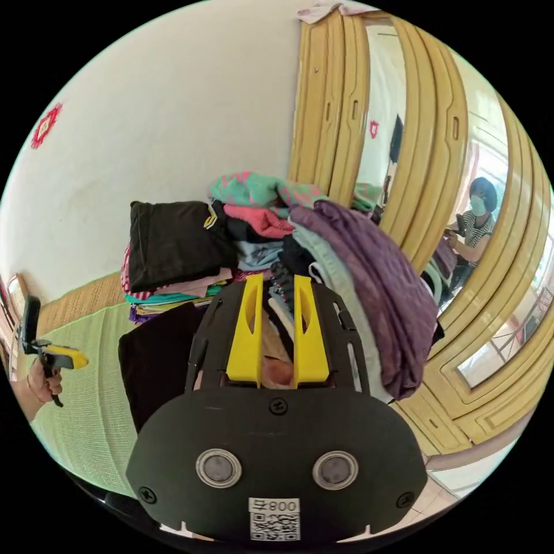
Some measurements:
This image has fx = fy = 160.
Point <329, 336> lies at roughly 7.4 cm from the camera.
In this image, the depth of point <233, 199> is roughly 36.4 cm.
Looking through the camera, point <264, 255> is about 42.3 cm away.
Between point <215, 327> and point <223, 233>, the greater distance from the camera belongs to point <223, 233>.
